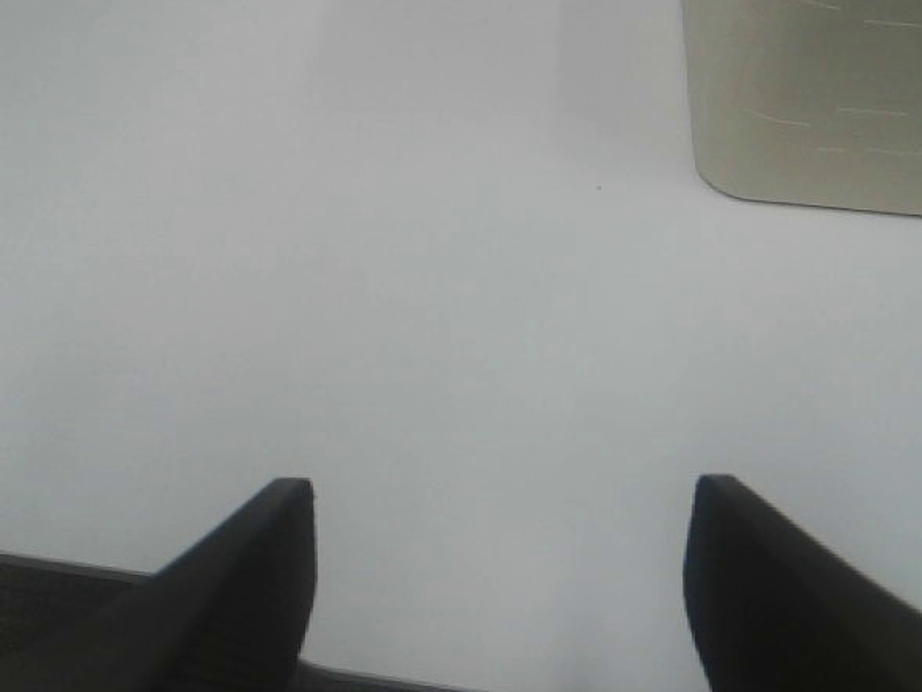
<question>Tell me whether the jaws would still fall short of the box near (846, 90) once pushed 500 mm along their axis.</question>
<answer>No.</answer>
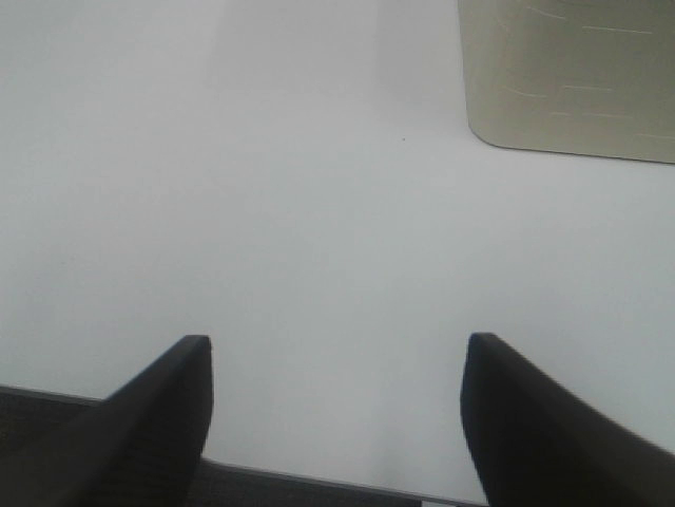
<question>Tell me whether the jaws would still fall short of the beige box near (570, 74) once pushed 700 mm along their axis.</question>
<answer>No.</answer>
